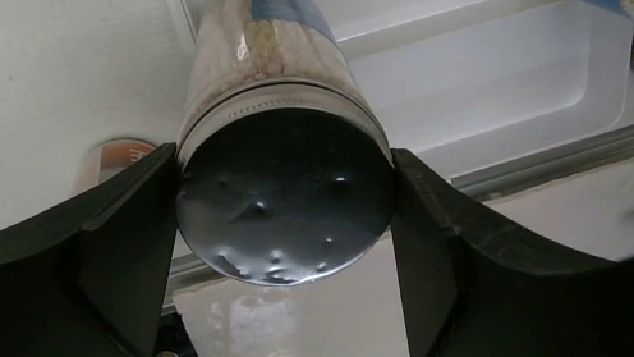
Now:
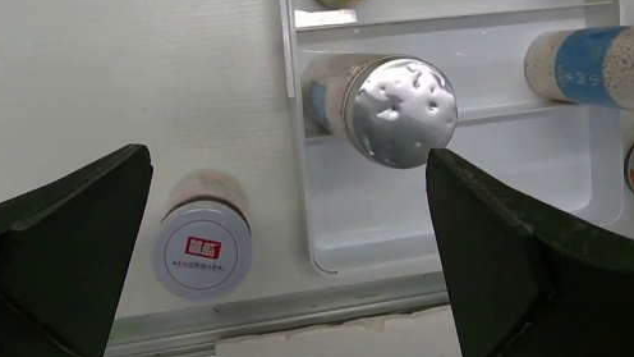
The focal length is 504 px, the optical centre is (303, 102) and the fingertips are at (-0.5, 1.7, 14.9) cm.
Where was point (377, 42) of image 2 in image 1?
out of view
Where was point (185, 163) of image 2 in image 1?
[86, 132]
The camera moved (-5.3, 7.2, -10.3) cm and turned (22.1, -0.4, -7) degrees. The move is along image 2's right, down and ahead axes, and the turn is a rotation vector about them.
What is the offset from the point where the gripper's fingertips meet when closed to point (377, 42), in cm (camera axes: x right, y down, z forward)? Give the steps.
Match in image 1: out of view, so can't triangulate
Estimated depth ≈ 40.2 cm
Right of the camera = (x − centre x) × depth ÷ focal length = (377 − 303) × 40.2 ÷ 504 = 5.9 cm
Down from the camera = (y − centre y) × depth ÷ focal length = (42 − 102) × 40.2 ÷ 504 = -4.8 cm
From the fingertips = (right, down, depth) − fingertips = (5.9, -4.8, 40.2) − (-0.5, 1.7, 14.9) = (6.4, -6.5, 25.3) cm
Would the fingertips close on that exact spot? no
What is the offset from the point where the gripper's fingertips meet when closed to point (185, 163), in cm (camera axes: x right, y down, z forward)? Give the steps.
Match in image 1: (86, 132)
Lens distortion: small
With the camera's turn undone = (86, 132) rotated by (-22.1, 0.4, 7) degrees = (55, 311)
Shift in y = 311 − 163 = 148 px
Pixels from centre = 311 − 102 = 209 px
Depth = (focal length × move down − pixels from centre × move ahead) ÷ shift = (504 × 7.2 − 209 × (-10.3)) ÷ 148 = (3628.8 − (-2152.7)) ÷ 148 = 5781.5 ÷ 148 = 39.1 cm
Right of the camera = (x − centre x) × depth ÷ focal length = (185 − 303) × 39.1 ÷ 504 = -9.2 cm
Down from the camera = (y − centre y) × depth ÷ focal length = (163 − 102) × 39.1 ÷ 504 = 4.7 cm
From the fingertips = (right, down, depth) − fingertips = (-9.2, 4.7, 39.1) − (-0.5, 1.7, 14.9) = (-8.7, 3.0, 24.2) cm
Would the fingertips close on that exact spot? no
